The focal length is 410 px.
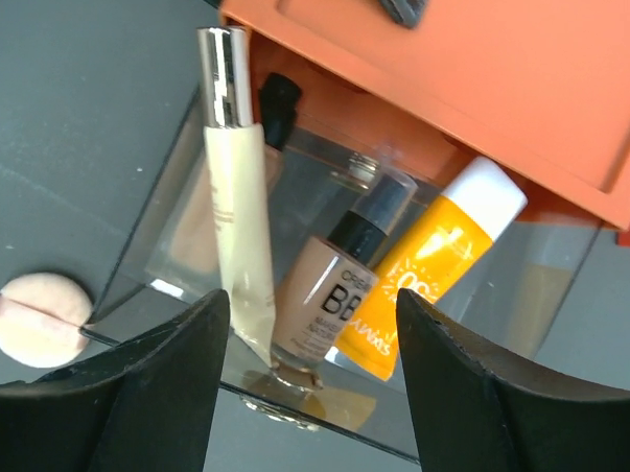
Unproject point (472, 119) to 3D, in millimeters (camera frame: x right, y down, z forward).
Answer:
(54, -40, 140)

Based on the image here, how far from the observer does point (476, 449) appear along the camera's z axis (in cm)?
7.4

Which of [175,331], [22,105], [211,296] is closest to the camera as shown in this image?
[175,331]

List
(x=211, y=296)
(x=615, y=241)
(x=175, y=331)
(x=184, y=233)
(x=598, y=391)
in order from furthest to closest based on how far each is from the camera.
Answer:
(x=615, y=241), (x=184, y=233), (x=211, y=296), (x=175, y=331), (x=598, y=391)

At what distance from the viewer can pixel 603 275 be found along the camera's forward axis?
1.033ft

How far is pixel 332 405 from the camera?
0.18 meters

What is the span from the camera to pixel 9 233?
0.842 feet

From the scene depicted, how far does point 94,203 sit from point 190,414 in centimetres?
20.5

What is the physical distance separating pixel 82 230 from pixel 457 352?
0.827 ft

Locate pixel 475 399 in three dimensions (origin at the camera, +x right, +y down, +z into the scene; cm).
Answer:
(3.0, 3.0, 7.5)

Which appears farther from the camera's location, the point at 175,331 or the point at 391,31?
the point at 391,31

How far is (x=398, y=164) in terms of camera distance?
209mm

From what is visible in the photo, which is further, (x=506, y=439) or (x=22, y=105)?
(x=22, y=105)

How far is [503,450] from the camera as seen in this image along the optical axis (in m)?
0.06

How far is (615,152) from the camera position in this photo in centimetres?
14.9

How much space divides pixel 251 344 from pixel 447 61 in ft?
0.42

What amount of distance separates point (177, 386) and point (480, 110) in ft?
0.42

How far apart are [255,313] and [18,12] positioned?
0.804ft

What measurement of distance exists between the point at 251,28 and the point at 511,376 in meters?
0.13

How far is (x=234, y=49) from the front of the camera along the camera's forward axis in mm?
124

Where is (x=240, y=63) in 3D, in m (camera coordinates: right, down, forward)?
(-0.023, -0.053, 0.126)

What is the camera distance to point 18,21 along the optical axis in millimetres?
251

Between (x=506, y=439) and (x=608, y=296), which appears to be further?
(x=608, y=296)
